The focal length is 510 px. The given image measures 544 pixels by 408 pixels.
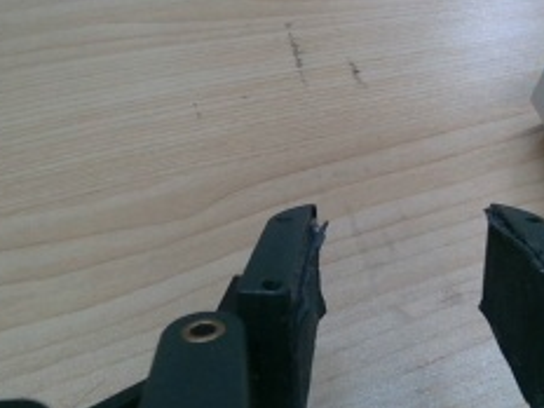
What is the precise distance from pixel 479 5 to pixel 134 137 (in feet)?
0.520

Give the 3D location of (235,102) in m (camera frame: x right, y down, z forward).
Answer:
(-0.013, -0.039, 0.202)

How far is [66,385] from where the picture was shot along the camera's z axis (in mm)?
145

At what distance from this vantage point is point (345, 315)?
14.4 cm

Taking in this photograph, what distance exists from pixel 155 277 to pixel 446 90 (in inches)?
4.97

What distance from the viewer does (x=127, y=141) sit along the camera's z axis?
19.6cm

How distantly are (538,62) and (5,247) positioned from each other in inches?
8.10

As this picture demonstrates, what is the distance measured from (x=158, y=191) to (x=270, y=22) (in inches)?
3.83

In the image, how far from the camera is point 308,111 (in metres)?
0.194

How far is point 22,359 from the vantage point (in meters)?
0.152

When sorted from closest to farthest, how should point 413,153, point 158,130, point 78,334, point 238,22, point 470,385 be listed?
point 470,385 < point 78,334 < point 413,153 < point 158,130 < point 238,22

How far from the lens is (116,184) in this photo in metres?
0.185

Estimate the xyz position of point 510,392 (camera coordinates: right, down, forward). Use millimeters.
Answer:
(63, 50, 125)

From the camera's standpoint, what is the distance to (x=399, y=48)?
0.686 ft

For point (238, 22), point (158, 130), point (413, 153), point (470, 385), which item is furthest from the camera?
point (238, 22)

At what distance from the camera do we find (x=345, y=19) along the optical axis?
0.734 ft

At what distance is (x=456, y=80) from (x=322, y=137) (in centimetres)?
6.0

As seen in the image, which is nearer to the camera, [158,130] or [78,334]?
[78,334]

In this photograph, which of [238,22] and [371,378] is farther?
[238,22]

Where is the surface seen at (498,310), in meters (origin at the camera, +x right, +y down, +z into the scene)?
(0.043, 0.020, 0.091)

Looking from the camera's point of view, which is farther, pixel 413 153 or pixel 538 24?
pixel 538 24

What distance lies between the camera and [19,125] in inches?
8.19
